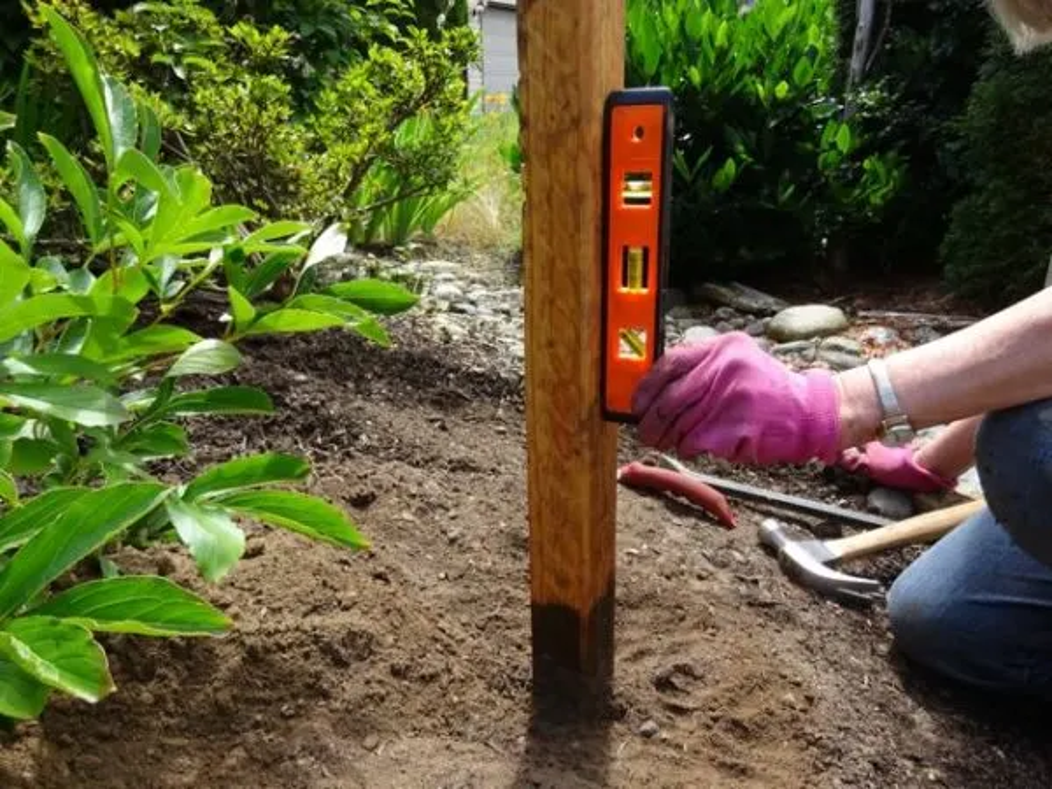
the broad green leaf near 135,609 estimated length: 104 mm
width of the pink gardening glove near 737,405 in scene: 86 mm
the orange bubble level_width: 39 mm
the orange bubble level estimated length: 218 mm
